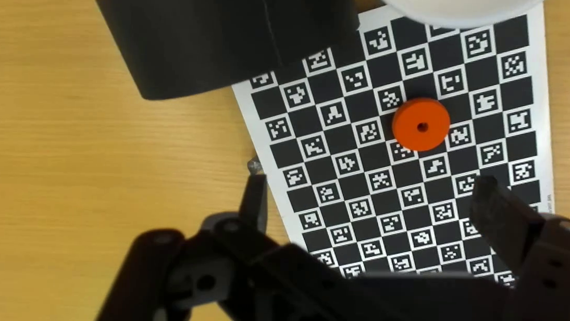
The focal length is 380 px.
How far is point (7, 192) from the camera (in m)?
0.344
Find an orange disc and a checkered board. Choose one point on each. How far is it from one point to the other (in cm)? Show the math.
Orange disc: at (420, 123), depth ~ 26.4 cm
Checkered board: at (372, 197), depth ~ 28.9 cm
Offset in the image plane ~ 6.2 cm
Depth offset = 28.9 - 26.4 = 2.5 cm
Distance = sqrt(offset in the image plane**2 + depth offset**2) = sqrt(6.2**2 + 2.5**2) = 6.7 cm
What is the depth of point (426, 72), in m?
0.250
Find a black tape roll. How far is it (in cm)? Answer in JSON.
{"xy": [221, 17], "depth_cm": 14.4}
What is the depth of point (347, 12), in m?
0.173
